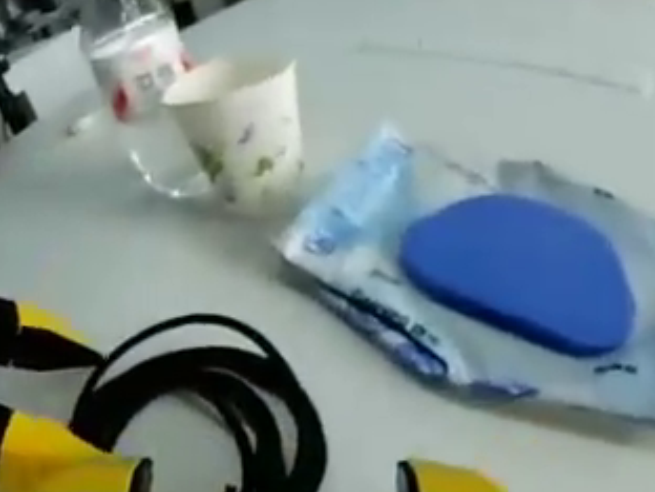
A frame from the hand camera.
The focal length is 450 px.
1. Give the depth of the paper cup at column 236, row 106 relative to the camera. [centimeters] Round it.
Roughly 20 cm.
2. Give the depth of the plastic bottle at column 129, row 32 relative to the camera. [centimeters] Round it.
Roughly 22 cm.
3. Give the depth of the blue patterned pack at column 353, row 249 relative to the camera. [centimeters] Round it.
Roughly 20 cm.
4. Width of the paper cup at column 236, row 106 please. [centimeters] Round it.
Roughly 6 cm.
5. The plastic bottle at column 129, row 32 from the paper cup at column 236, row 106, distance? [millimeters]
Roughly 89 mm.
